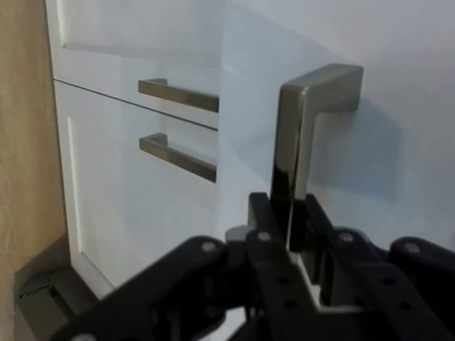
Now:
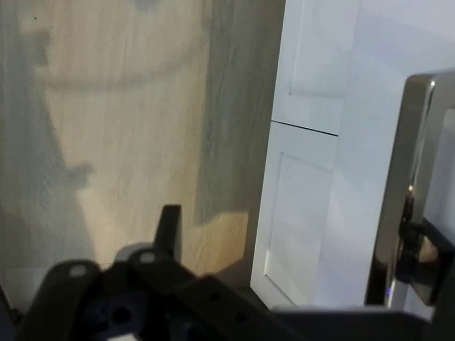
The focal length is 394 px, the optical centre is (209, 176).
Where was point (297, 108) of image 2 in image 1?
[75, 63]
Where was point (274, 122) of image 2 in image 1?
[56, 80]
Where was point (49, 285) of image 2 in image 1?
on the gripper
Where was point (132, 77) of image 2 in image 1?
out of view
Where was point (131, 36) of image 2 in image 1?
out of view
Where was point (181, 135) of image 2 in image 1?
out of view
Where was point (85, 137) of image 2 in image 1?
out of view
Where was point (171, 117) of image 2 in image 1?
out of view
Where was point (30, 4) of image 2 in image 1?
out of view
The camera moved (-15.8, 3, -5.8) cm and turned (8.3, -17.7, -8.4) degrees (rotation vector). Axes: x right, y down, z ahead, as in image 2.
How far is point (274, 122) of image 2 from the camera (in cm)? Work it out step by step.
Same point in image 1: (56, 80)
Lens distortion: small
With the camera's turn undone = (56, 80) rotated by (-8.3, 17.7, 8.4) degrees = (197, 132)
Disparity in x = 197 - 274 = -77 px
Pixels from centre = 197 - 209 = -12 px
Depth = (focal length · move right - pixels from centre · move ahead) / disparity = (394 · (-15.8) - (-12) · (-5.8)) / (-77) = (-6225.2 - 69.6) / (-77) = -6294.8 / (-77) = 81.8 cm
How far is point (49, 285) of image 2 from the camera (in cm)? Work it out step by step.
Same point in image 1: it moves with the camera, so can't triangulate
Estimated depth ≈ 10.2 cm
